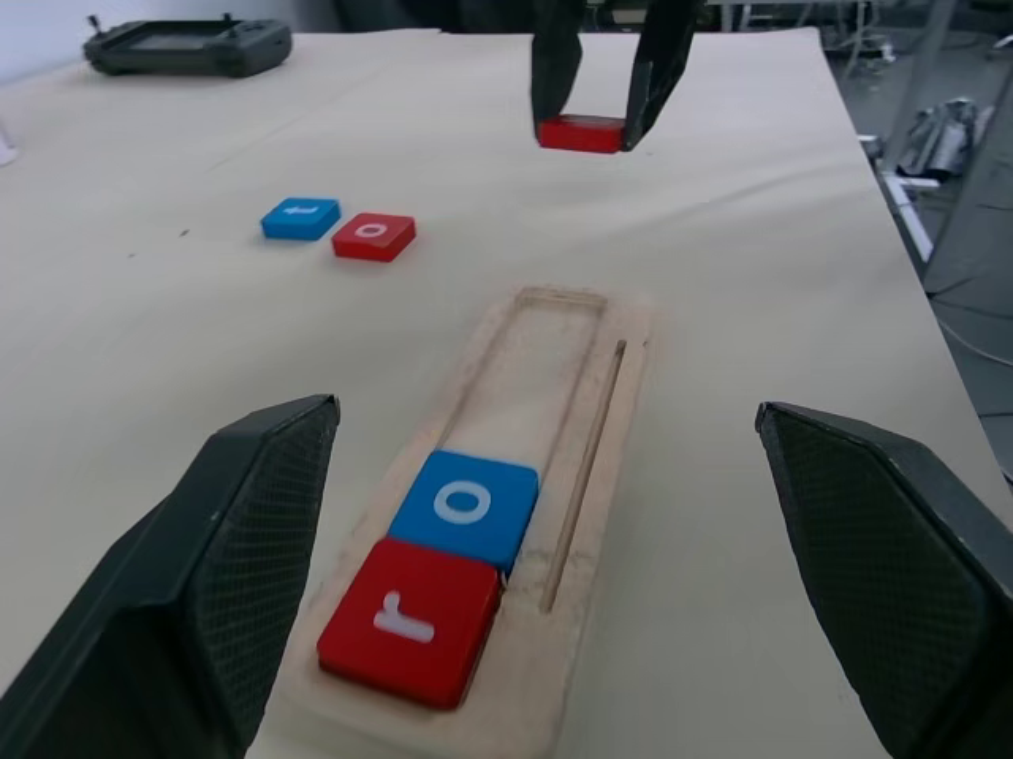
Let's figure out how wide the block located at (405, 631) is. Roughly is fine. around 3 centimetres
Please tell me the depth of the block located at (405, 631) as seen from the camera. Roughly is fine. around 12 centimetres
